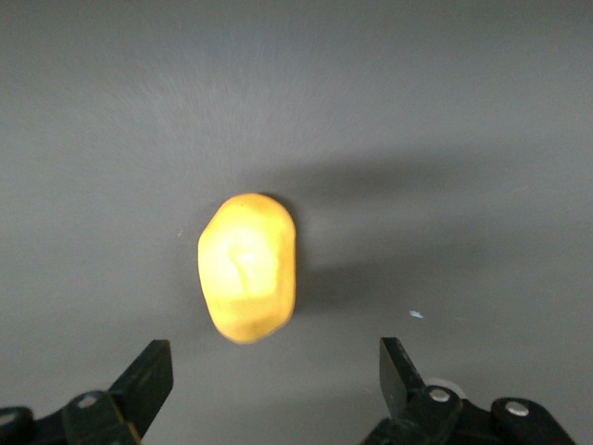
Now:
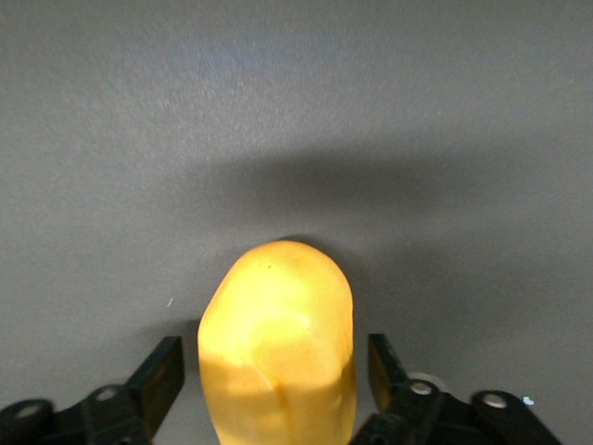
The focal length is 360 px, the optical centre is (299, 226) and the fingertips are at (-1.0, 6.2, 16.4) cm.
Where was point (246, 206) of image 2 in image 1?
[232, 172]
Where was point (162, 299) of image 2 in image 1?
[174, 232]
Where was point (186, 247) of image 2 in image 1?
[193, 197]
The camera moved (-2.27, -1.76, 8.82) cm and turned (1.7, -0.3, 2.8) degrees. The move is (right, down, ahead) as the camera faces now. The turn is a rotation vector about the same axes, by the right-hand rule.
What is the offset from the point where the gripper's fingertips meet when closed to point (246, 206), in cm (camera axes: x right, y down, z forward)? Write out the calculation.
In image 1: (232, 172)
Lens distortion: small
With the camera's turn undone = (232, 172) rotated by (-1.7, 0.3, -2.8) degrees = (232, 186)
Parallax in y = 186 - 206 = -20 px
Pixels from centre = 186 - 226 = -40 px
Depth = (focal length * move down - pixels from centre * move ahead) / parallax = (360 * (-1.76) - (-40) * 8.82) / (-20) = (-633.6 - (-352.8)) / (-20) = -280.8 / (-20) = 14.0 cm
Right of the camera = (x - centre x) * depth / focal length = (246 - 299) * 14.0 / 360 = -2.1 cm
Down from the camera = (y - centre y) * depth / focal length = (206 - 226) * 14.0 / 360 = -0.8 cm
Offset = (right, down, depth) - fingertips = (-2.1, -0.8, 14.0) - (-1.0, 6.2, 16.4) = (-1.1, -7.0, -2.4) cm
Would closing now pinch that exact spot? no
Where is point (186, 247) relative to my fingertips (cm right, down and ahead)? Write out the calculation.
In image 1: (193, 197)
Lens distortion: small
With the camera's turn undone = (193, 197) rotated by (-1.7, 0.3, -2.8) degrees = (194, 213)
Parallax in y = 213 - 247 = -34 px
Pixels from centre = 213 - 226 = -13 px
Depth = (focal length * move down - pixels from centre * move ahead) / parallax = (360 * (-1.76) - (-13) * 8.82) / (-34) = (-633.6 - (-114.66)) / (-34) = -518.94 / (-34) = 15.3 cm
Right of the camera = (x - centre x) * depth / focal length = (186 - 299) * 15.3 / 360 = -4.8 cm
Down from the camera = (y - centre y) * depth / focal length = (247 - 226) * 15.3 / 360 = 0.9 cm
Offset = (right, down, depth) - fingertips = (-4.8, 0.9, 15.3) - (-1.0, 6.2, 16.4) = (-3.8, -5.3, -1.1) cm
Would closing now pinch that exact spot? no
